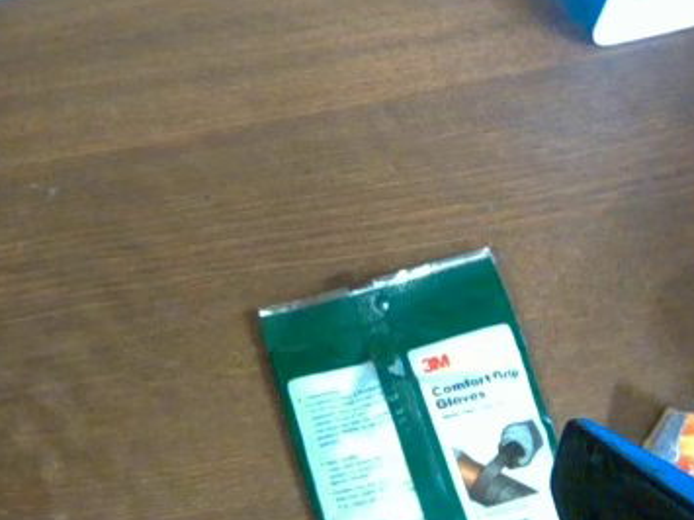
Please determine how far apart the point at [45, 380] and the point at [632, 126] are. Report lengths in cm. Format: JSON
=> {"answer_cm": 40.1}
How far do you reckon the point at [565, 30] is from the point at [614, 352], in cm? Format: JSON
=> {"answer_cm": 21.8}
Compute the depth of the point at [614, 352] in camera coordinates. Report lengths in cm. Format: JSON
=> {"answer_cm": 39.1}
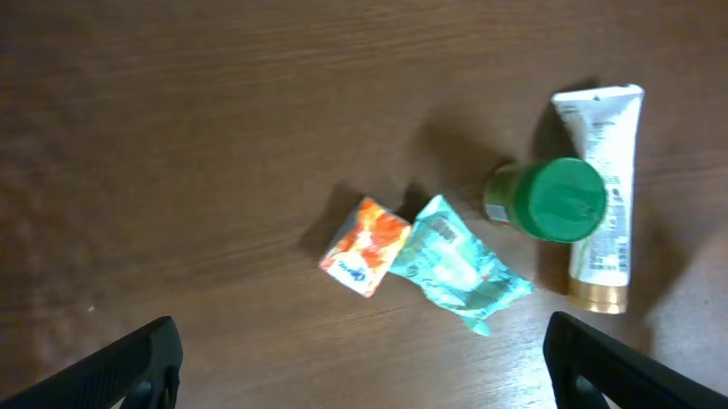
Please determine how far apart the point at [403, 180] and the point at [462, 188] are. Report lengths in cm. Format: JSON
=> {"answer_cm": 5.9}
How far do you reckon the point at [308, 350] is from the point at [317, 251], in cm? Format: JSON
=> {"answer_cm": 9.4}
Compute the depth of the point at [363, 218] in camera coordinates. Report lengths in cm. Format: JSON
=> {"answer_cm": 31.9}
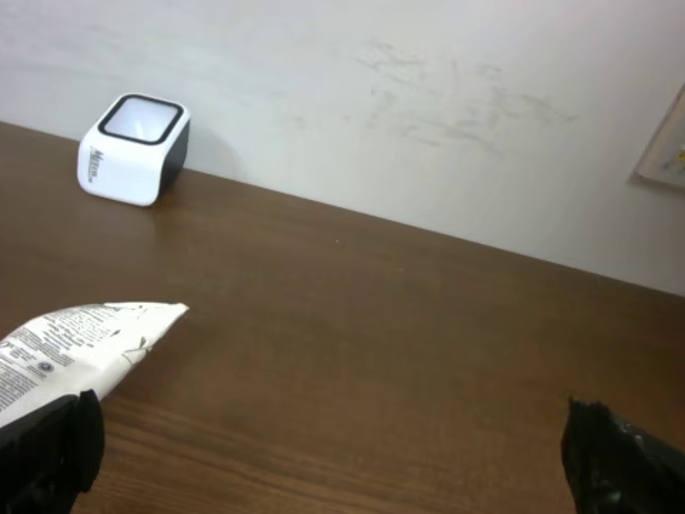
Please determine how far apart the point at [347, 329] and the point at [578, 471] are. Report lengths in cm. Format: JSON
=> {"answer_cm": 32.3}
How far do you reckon the point at [34, 182] is from the point at [373, 313], in cm? Format: JSON
=> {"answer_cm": 39.5}
Compute the depth of the point at [373, 313] in camera coordinates. Report lengths in cm. Format: JSON
=> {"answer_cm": 44.2}
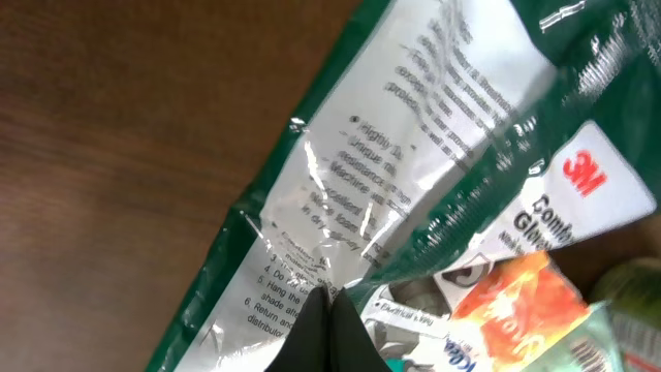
Please determine how far apart the point at [389, 101] and the point at [262, 250] are. Report lengths in cm. Format: JSON
=> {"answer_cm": 8.7}
How far do you reckon the point at [168, 267] is from the point at [633, 236], in cm? Format: JSON
=> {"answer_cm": 25.3}
Compute the depth of the point at [262, 250] in camera coordinates. Report lengths in cm. Format: JSON
=> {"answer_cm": 14.5}
